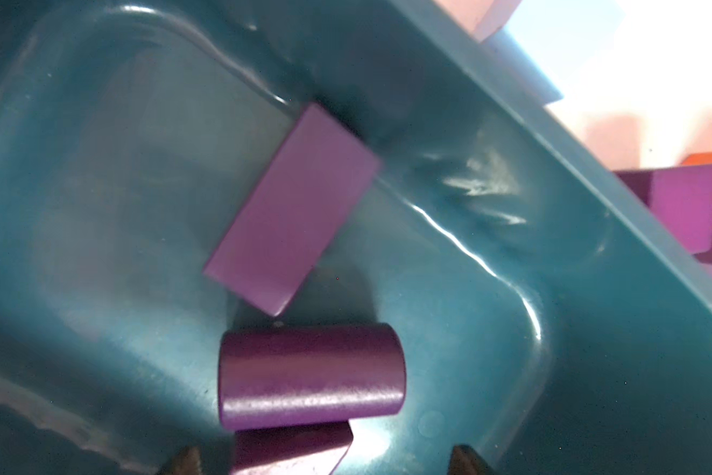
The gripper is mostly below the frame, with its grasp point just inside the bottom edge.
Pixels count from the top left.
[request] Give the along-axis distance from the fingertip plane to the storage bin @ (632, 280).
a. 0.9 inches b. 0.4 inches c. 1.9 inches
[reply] a
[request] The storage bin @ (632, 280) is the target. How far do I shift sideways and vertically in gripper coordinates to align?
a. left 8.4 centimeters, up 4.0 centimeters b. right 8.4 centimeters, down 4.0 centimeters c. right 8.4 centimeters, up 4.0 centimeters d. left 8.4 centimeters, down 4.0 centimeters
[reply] c
